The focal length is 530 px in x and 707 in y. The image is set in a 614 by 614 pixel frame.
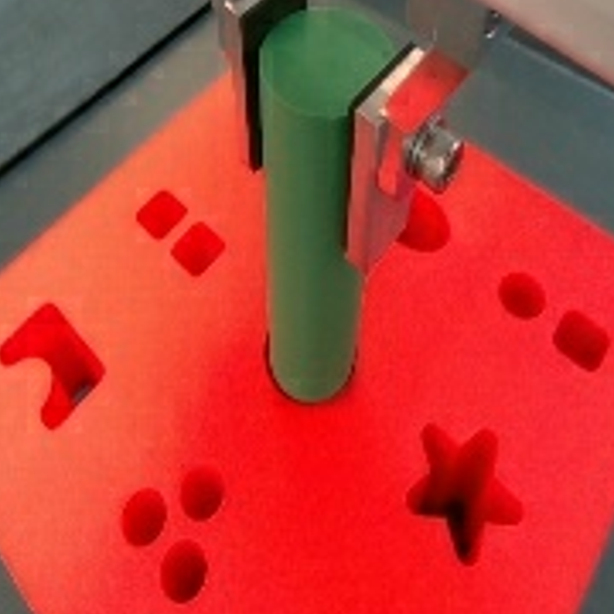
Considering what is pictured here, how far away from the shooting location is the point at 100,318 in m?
0.211

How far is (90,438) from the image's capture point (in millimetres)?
187

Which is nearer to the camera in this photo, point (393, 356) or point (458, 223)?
point (393, 356)

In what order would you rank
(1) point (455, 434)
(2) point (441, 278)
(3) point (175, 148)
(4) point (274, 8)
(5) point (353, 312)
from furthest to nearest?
(3) point (175, 148) → (2) point (441, 278) → (1) point (455, 434) → (5) point (353, 312) → (4) point (274, 8)

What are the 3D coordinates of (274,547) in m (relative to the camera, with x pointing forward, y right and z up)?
(0.171, -0.010, -0.058)

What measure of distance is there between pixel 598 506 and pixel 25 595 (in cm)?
18.4

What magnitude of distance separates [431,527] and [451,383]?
0.042 metres

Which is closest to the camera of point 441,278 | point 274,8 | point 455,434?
point 274,8

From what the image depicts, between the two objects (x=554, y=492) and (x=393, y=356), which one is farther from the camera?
(x=393, y=356)

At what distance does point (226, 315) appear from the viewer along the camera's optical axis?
0.211 metres

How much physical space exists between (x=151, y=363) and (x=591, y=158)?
0.272 meters

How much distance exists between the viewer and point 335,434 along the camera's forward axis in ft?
0.617

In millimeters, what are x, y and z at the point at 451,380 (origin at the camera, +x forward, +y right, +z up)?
(197, 53, -20)

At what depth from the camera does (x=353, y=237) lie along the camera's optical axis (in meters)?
0.133

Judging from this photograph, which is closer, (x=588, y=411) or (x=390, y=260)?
(x=588, y=411)

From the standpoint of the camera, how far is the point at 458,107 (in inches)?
13.51

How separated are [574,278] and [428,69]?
139mm

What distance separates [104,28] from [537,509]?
1.089 ft

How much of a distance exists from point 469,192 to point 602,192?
118mm

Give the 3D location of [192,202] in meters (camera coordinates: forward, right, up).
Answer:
(0.239, -0.052, 0.035)

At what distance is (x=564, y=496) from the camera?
0.178 meters

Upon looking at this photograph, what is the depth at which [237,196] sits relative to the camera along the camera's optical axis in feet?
0.789

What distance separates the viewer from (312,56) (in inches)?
4.90
